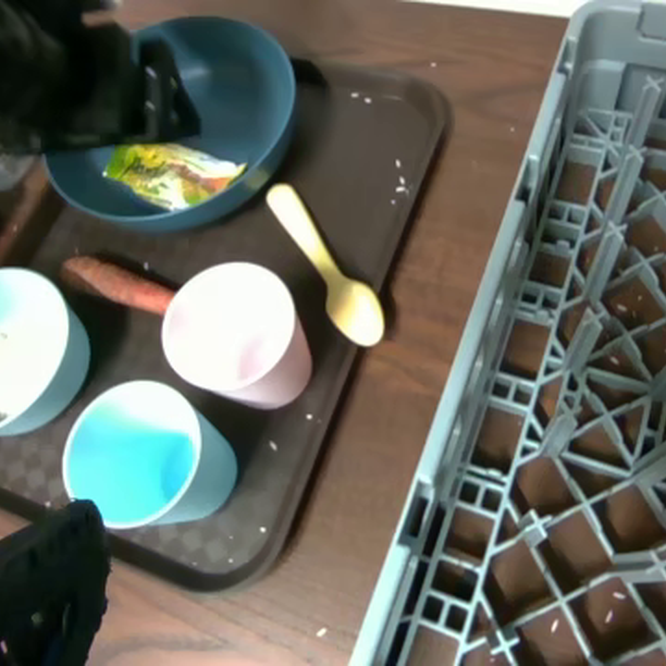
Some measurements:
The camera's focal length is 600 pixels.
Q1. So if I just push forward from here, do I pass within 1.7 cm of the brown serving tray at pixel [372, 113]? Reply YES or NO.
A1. NO.

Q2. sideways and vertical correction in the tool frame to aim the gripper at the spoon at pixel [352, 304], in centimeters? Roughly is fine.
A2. Left 3 cm, then down 8 cm.

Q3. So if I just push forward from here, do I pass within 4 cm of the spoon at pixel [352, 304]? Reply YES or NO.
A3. NO.

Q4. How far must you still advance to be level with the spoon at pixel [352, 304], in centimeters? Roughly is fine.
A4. 30 cm.

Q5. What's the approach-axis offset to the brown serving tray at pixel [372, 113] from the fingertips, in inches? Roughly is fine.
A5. 18 in.

